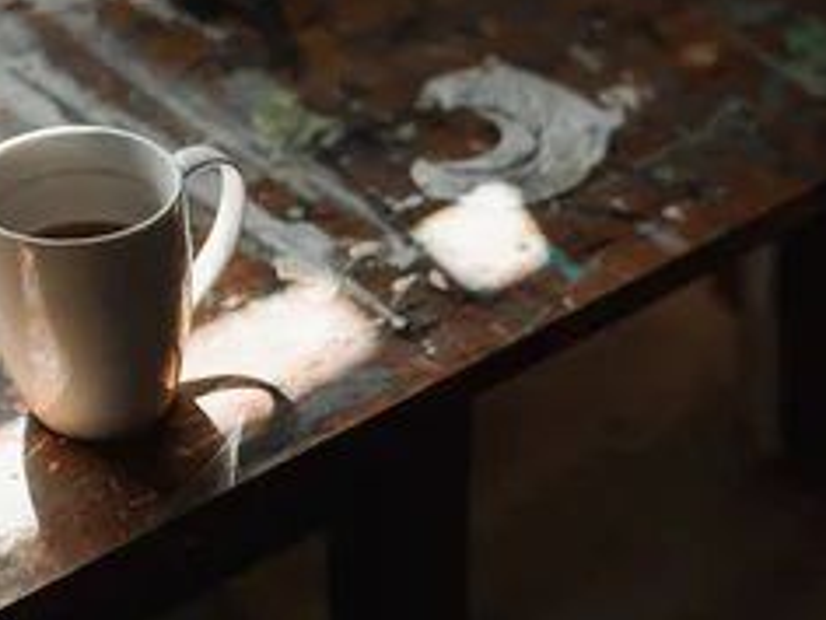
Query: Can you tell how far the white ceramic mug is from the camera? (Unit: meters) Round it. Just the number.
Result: 1.2
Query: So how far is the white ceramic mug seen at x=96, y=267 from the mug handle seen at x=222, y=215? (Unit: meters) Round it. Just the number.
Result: 0.1
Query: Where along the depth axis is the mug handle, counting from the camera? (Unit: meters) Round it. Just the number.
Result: 1.2
